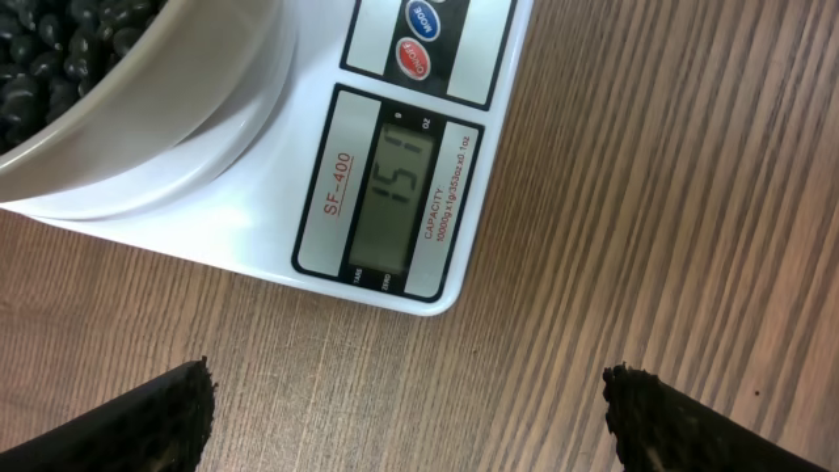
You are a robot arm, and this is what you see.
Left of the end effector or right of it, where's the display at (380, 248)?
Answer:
Left
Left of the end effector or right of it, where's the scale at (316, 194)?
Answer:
Left
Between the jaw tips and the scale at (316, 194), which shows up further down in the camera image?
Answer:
The jaw tips
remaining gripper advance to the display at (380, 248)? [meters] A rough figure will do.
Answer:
0.07 m
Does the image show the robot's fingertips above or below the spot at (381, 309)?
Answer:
Below
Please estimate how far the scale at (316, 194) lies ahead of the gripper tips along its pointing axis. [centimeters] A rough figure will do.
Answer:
7 cm
